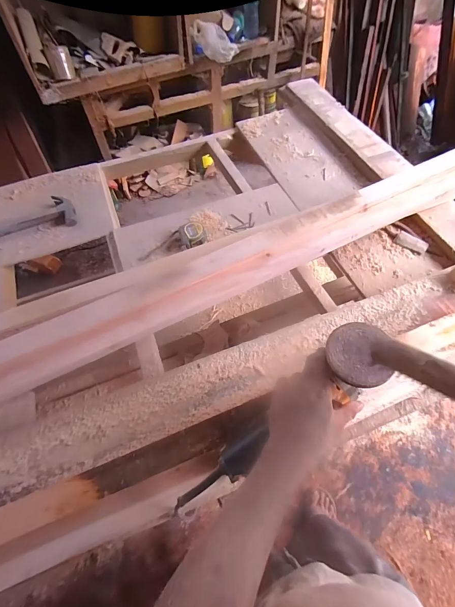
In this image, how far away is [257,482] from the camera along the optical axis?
0.321 meters

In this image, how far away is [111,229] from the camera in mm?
824

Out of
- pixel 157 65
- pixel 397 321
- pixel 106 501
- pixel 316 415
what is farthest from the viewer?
pixel 157 65

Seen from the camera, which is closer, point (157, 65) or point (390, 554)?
point (390, 554)

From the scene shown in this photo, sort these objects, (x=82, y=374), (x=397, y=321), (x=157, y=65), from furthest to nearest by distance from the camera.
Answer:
(x=157, y=65), (x=82, y=374), (x=397, y=321)

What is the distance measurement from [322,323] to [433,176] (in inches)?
19.78

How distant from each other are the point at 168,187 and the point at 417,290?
1.873 m

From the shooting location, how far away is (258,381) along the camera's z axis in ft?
1.758

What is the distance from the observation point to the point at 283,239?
61.6cm

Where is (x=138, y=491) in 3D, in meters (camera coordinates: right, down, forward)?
(-0.134, 0.282, 0.428)

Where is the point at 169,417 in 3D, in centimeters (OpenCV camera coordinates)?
(-10.4, 20.4, 50.7)

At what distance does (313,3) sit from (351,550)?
2.509m

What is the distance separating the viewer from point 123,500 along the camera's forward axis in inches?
16.65

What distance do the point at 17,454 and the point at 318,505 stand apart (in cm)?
105.2

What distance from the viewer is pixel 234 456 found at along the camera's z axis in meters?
0.397

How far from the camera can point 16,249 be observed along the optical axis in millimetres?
800

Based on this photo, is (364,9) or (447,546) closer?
(447,546)

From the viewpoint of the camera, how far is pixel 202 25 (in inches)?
55.18

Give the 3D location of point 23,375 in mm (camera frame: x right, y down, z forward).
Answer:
(-390, 139, 545)

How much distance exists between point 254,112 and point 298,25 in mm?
507

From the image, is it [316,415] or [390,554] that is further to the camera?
[390,554]

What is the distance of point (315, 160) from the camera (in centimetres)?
92.0

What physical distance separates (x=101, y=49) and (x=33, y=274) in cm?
127.3
